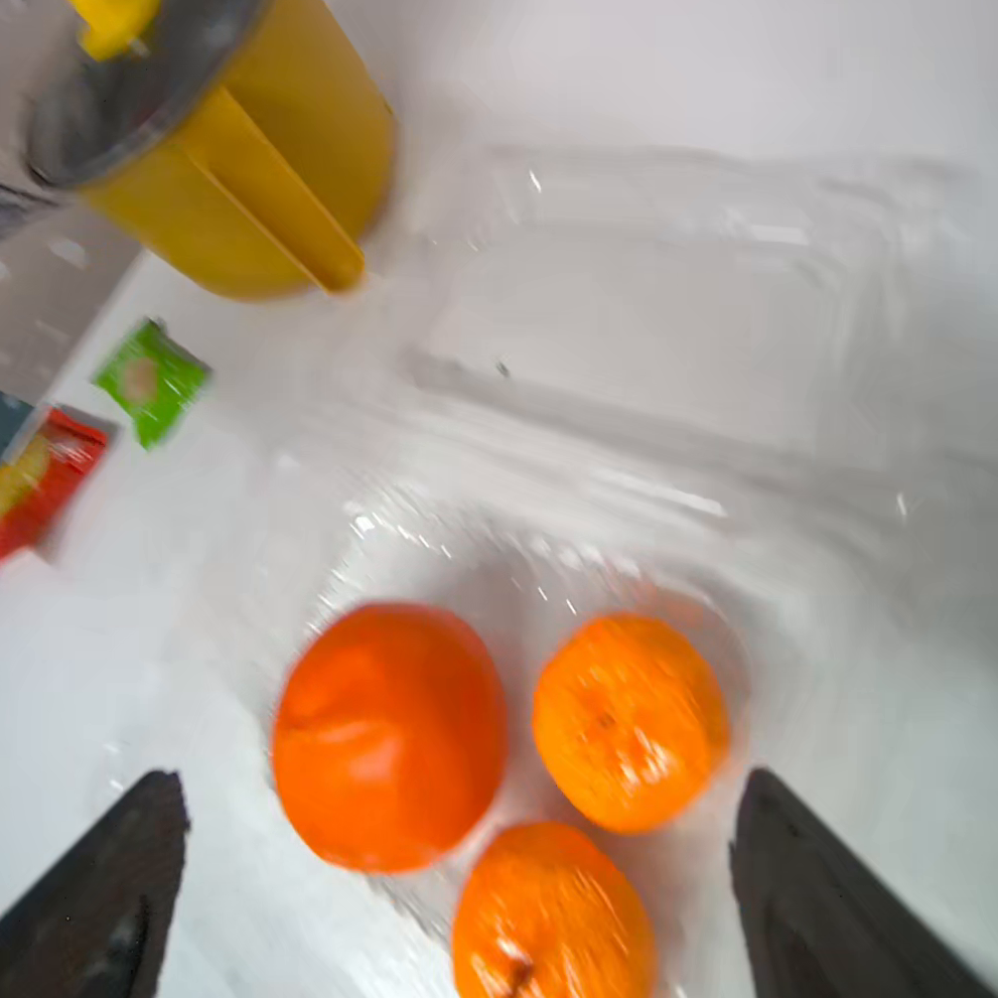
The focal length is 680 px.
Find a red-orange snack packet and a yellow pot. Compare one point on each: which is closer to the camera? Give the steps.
Red-orange snack packet: at (21, 494), depth ≈ 40.3 cm
Yellow pot: at (209, 117), depth ≈ 28.3 cm
Compare the depths: 28.3 < 40.3
Closer to the camera: yellow pot
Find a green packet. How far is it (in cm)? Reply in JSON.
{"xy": [155, 378], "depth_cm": 41.1}
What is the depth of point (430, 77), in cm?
42.1
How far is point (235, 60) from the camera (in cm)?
28.6
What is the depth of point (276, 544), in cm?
33.7
